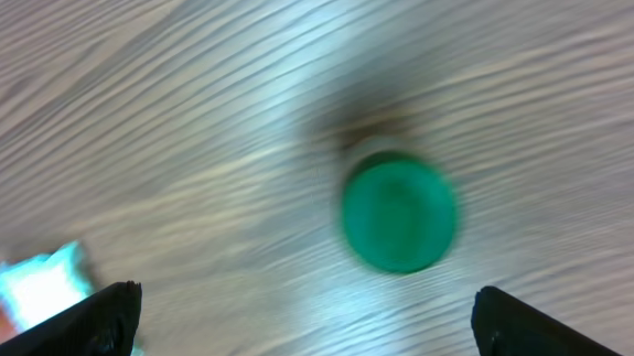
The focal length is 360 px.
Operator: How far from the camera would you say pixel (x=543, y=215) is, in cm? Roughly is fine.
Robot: about 27 centimetres
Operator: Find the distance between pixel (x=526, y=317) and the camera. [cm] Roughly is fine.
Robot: about 8 centimetres
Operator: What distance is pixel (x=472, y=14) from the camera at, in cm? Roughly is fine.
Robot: about 23 centimetres
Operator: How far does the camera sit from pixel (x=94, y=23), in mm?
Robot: about 251 millimetres
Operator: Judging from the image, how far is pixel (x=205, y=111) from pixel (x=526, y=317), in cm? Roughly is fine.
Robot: about 24 centimetres
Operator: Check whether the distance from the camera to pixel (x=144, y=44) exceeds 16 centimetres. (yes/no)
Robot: yes
